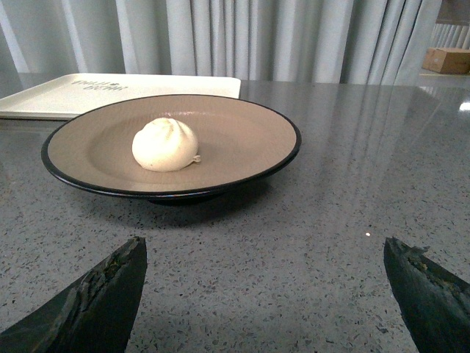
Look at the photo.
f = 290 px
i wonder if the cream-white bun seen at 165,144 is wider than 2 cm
yes
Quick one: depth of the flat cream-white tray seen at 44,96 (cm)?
53.8 cm
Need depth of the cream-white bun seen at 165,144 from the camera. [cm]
23.5 cm
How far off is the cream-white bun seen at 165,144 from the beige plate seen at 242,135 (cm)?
10.0 cm
